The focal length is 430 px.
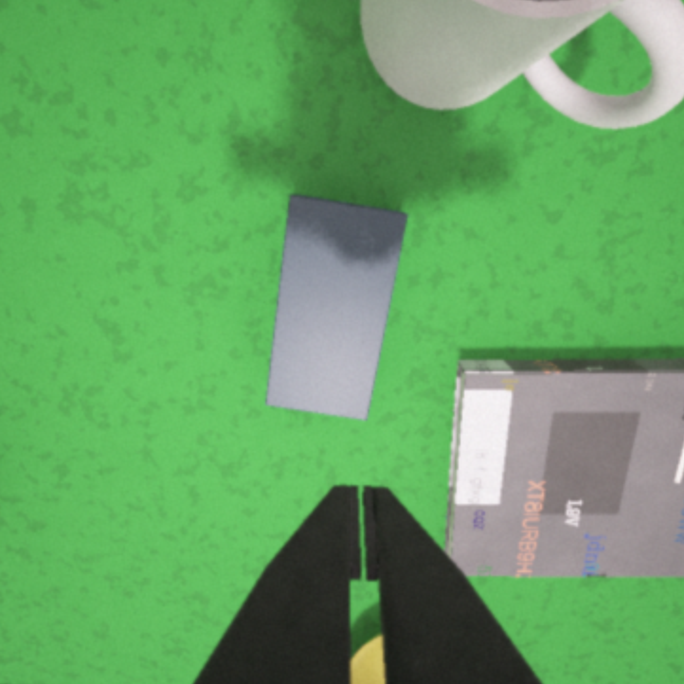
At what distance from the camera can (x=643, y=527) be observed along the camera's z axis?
239 mm

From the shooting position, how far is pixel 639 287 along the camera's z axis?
21.1 cm

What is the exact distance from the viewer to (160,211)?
20.3 centimetres

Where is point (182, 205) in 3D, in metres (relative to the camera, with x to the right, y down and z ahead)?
(-0.076, -0.066, 0.202)

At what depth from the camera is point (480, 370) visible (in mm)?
212

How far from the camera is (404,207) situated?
200 mm

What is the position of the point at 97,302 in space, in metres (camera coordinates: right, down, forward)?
(-0.126, -0.021, 0.218)

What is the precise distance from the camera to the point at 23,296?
218 mm

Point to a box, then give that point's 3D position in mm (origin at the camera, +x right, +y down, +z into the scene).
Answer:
[332,304], at (-5, -17, 189)

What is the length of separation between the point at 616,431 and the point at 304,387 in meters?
0.161

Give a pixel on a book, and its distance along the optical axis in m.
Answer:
[637,465], 0.226 m

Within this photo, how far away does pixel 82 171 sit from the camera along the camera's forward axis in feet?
0.647

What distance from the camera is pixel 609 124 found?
0.144 metres
